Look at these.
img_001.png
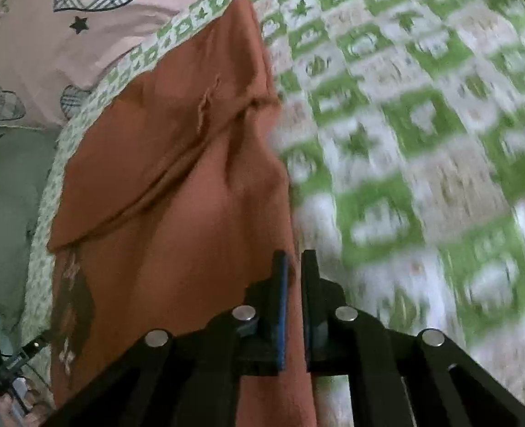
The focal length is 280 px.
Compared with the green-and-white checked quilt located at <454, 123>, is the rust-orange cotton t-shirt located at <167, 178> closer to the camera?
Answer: No
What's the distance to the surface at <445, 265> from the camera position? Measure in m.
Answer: 0.094 m
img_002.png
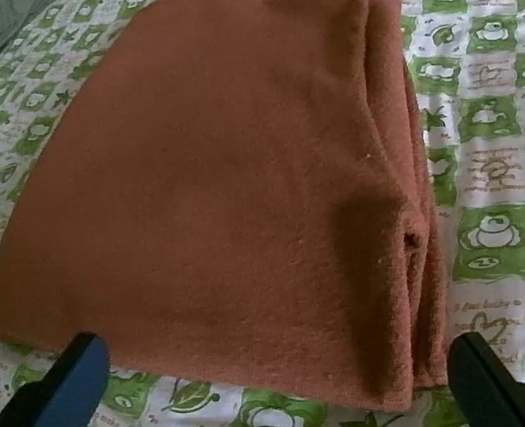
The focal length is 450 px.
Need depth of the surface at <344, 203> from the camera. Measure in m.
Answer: 0.184 m
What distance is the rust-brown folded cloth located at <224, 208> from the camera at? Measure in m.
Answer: 0.201 m
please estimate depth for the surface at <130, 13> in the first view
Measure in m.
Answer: 0.392 m
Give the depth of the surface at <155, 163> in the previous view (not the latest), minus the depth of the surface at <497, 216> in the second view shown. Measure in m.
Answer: 0.087 m
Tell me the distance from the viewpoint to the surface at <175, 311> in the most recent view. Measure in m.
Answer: 0.184 m
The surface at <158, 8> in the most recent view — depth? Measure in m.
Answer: 0.356 m
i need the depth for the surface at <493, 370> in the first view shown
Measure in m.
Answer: 0.067 m
